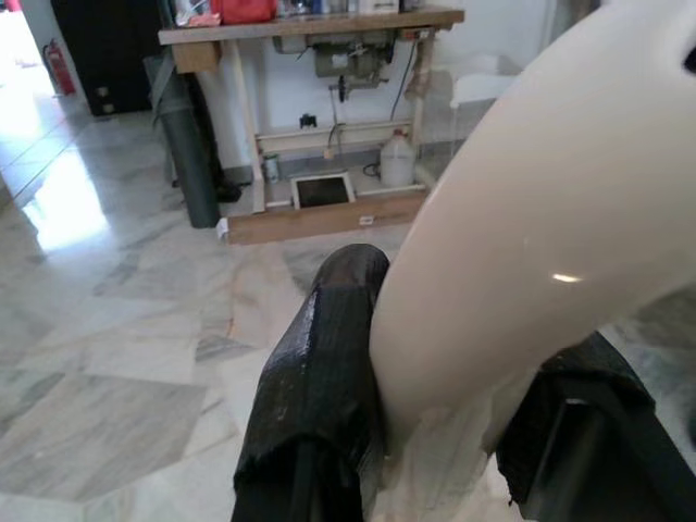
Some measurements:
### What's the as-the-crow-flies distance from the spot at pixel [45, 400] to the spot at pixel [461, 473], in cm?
Around 126.7cm, point to point.

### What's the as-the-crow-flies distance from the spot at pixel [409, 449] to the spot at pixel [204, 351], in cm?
Around 117.9cm, point to point.

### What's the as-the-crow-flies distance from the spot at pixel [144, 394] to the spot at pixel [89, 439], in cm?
Around 14.0cm, point to point.

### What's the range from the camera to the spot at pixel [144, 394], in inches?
Its depth is about 41.4in.

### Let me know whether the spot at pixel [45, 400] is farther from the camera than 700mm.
Yes

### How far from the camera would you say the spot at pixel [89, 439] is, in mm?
It's about 956mm away.

